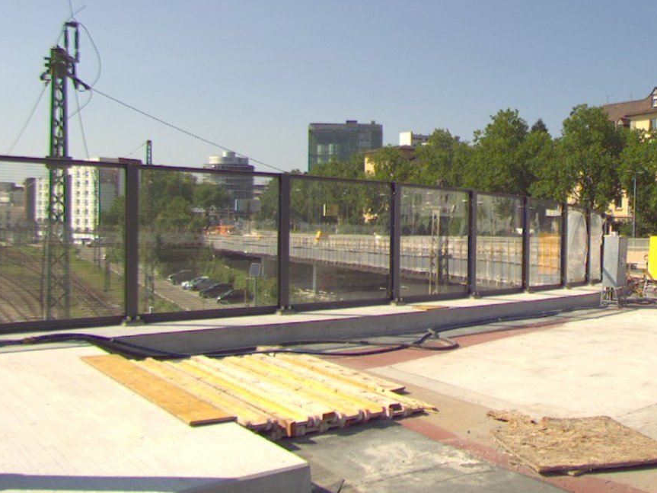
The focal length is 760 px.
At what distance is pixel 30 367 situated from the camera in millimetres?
6927

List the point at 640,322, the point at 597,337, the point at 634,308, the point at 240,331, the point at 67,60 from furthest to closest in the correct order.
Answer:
1. the point at 67,60
2. the point at 634,308
3. the point at 640,322
4. the point at 597,337
5. the point at 240,331

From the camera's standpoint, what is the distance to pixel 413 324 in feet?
35.5

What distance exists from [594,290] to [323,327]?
8.15m

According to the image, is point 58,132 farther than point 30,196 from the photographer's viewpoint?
Yes

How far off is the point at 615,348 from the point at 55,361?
6.52 m

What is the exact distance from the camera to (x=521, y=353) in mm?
8965

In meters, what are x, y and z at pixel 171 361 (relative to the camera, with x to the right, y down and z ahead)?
(-1.62, 1.18, 8.46)

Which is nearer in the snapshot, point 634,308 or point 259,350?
point 259,350

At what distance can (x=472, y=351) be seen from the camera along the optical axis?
9.11 meters

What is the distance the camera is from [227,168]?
9925 mm

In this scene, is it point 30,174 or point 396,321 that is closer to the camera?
point 30,174

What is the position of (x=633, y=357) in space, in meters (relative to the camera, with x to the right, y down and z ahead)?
(3.71, 1.32, 8.80)

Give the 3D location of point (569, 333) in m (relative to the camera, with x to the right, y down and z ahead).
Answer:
(3.51, 1.22, 10.65)

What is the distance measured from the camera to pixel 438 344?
9632 mm

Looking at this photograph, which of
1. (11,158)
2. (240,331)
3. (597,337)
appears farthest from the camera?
(597,337)

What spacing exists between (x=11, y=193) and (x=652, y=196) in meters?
73.1

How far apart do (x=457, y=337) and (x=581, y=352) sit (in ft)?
5.52

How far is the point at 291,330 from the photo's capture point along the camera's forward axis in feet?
31.7

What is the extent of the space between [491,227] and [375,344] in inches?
2375

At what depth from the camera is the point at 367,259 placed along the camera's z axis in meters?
61.4

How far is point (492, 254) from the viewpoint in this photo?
133ft

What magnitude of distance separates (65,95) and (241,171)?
11.4 meters
